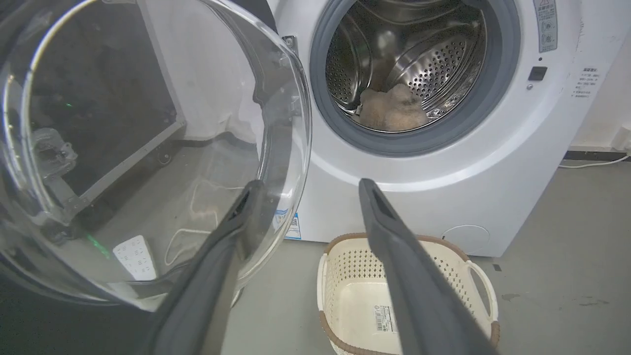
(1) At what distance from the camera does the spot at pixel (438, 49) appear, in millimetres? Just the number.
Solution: 682
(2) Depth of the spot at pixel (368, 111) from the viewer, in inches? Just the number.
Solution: 27.8
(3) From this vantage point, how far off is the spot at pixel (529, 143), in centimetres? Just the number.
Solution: 42.3
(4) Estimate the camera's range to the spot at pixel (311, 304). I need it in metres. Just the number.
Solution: 0.576
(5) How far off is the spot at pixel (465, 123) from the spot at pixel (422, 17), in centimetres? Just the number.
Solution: 39.2
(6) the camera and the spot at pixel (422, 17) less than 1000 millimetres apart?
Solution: yes
